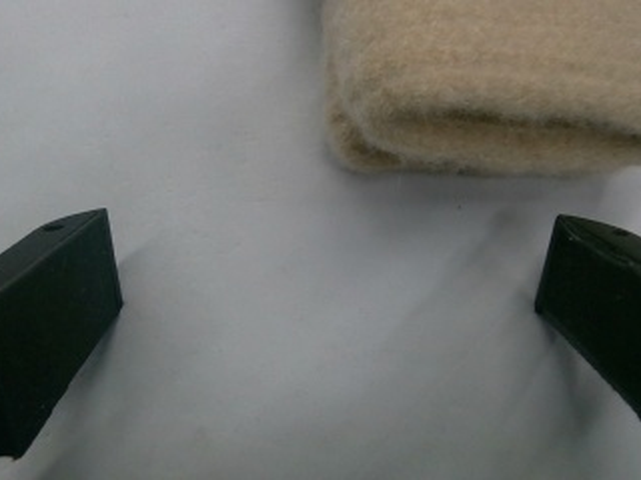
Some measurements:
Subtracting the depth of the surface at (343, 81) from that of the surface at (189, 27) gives 2 in.
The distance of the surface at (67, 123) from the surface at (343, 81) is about 3 in.
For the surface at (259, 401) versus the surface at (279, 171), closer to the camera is the surface at (259, 401).
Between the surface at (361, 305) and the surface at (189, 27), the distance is 4 in.
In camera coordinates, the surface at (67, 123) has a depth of 4 in.
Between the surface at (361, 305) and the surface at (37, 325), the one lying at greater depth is the surface at (361, 305).
